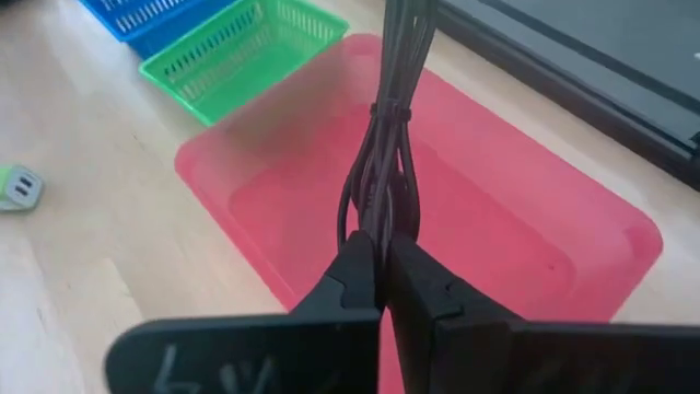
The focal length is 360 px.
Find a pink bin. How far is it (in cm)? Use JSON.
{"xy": [528, 230], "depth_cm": 26.9}
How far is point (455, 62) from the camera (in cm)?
36.3
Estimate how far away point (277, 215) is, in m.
0.29
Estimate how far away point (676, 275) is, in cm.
24.7
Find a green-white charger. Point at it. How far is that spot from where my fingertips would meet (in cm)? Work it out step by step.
Where the fingertips would meet: at (384, 256), depth ≈ 10.9 cm
Green-white charger: at (20, 182), depth ≈ 29.1 cm
Ahead = object depth − fingertip depth = 29.1 − 10.9 = 18.2 cm
Right of the fingertips ≈ -28.3 cm
Down from the fingertips ≈ -3.0 cm
Straight-line distance = √(ahead² + right² + down²) = √(18.2² + (-28.3)² + (-3.0)²) = 33.8 cm
